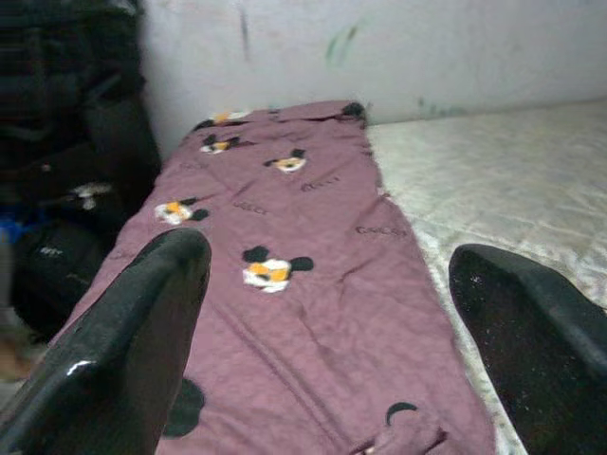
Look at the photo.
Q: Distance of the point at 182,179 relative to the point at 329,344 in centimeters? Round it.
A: ~67 centimeters
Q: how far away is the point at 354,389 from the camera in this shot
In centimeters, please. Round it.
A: ~45 centimeters
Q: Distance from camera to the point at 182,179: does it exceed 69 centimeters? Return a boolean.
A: true
